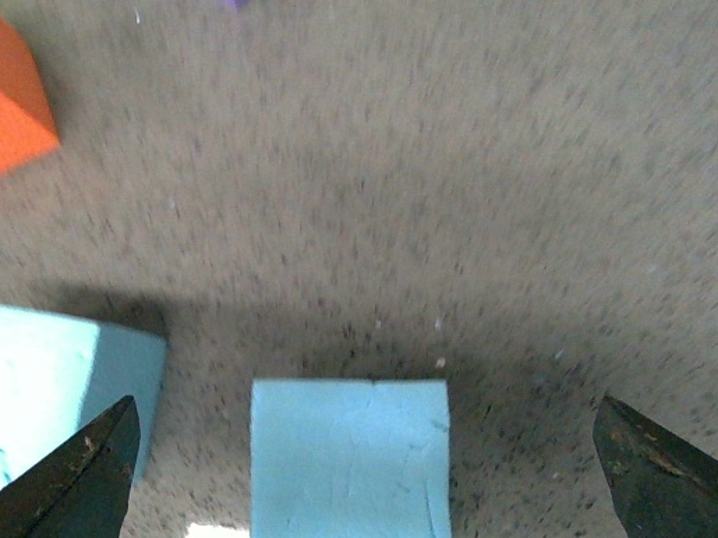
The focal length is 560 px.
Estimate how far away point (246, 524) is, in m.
0.211
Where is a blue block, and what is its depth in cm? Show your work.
Pixel: (347, 453)
Endpoints: (253, 489), (448, 489)
Size in the image = 448 - 253 = 195 px
True size: about 5.3 cm
Depth = focal length * true size / size in the image = 560 * 5.3 / 195 = 15.2 cm
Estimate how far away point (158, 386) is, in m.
0.224
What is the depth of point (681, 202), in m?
0.217
